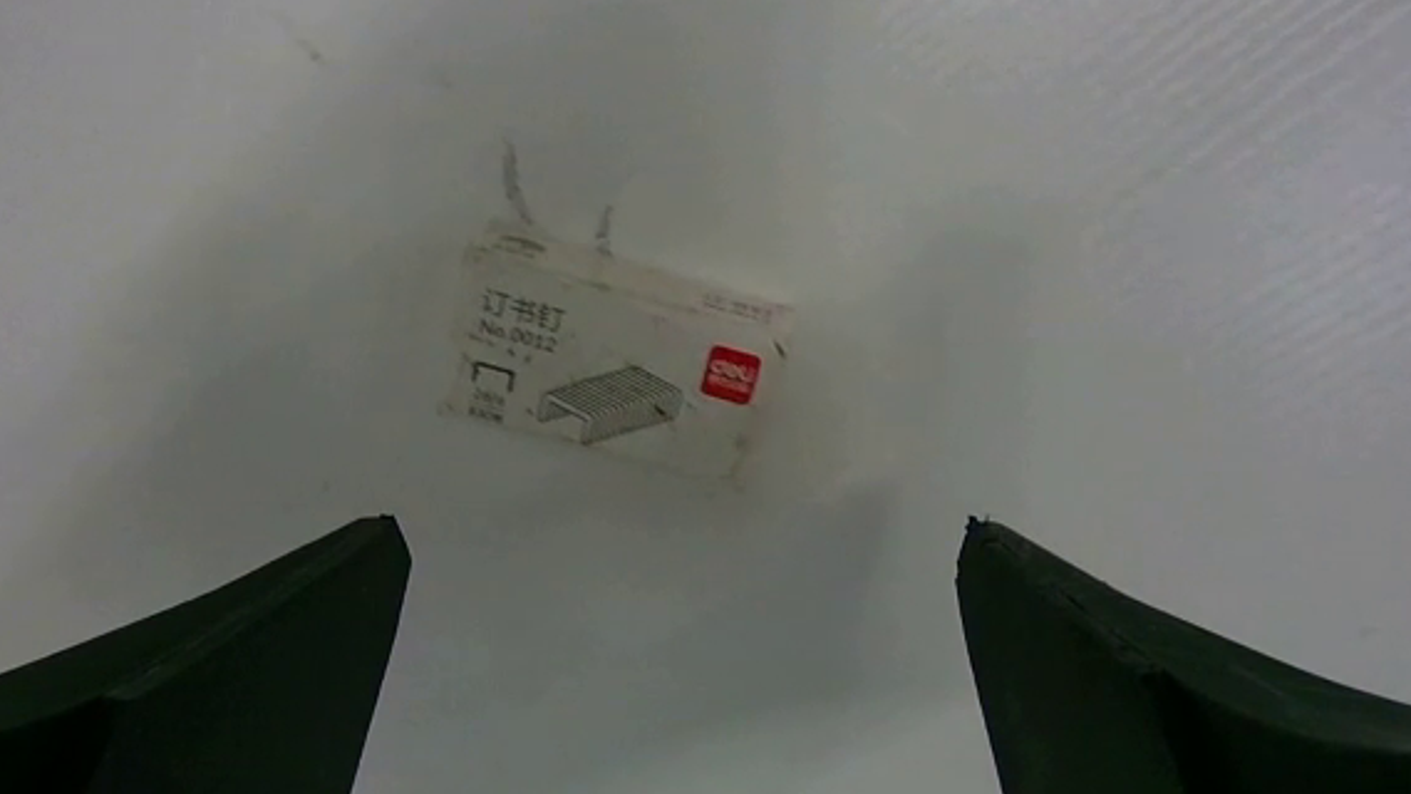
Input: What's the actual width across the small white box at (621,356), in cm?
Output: Roughly 3.1 cm.
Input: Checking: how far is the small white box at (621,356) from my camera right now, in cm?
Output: Roughly 15.7 cm.
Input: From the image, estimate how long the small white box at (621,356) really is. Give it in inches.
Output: Roughly 2.0 in.
